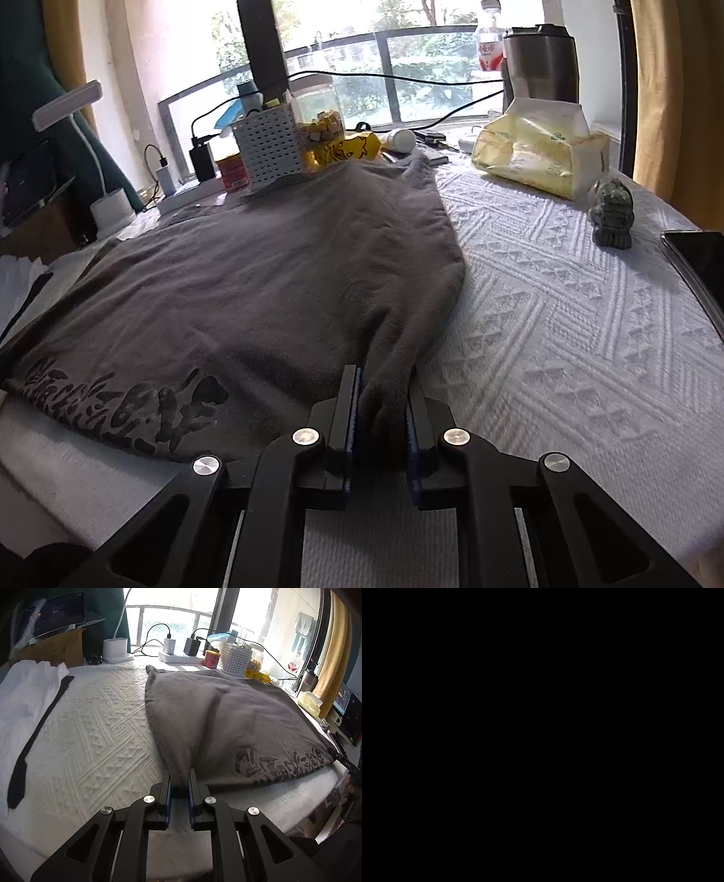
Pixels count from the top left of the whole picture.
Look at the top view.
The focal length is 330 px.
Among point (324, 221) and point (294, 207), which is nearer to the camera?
point (324, 221)

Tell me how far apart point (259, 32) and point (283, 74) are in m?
0.10

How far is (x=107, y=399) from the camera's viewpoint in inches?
5.95

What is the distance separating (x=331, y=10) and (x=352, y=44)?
291mm

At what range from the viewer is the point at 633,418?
0.09 meters

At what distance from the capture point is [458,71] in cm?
162.4

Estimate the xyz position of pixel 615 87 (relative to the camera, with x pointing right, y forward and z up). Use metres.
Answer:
(1.499, 1.217, 1.238)

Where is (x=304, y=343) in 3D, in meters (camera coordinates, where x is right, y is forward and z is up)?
(-0.030, 0.168, -0.026)

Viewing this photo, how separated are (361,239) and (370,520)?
0.17 metres

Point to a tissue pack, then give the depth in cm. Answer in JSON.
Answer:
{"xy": [537, 153], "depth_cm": 24.2}

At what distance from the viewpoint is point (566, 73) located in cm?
24.3

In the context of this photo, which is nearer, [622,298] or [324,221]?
[622,298]

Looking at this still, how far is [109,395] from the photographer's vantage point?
0.15 meters

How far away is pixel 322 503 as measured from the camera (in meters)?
0.07

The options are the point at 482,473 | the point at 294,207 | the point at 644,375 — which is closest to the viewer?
the point at 482,473

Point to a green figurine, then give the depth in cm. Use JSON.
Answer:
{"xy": [614, 214], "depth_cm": 15.5}

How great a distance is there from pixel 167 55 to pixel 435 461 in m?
2.52

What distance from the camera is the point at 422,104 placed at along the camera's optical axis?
5.873 ft

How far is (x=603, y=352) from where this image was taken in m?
0.12
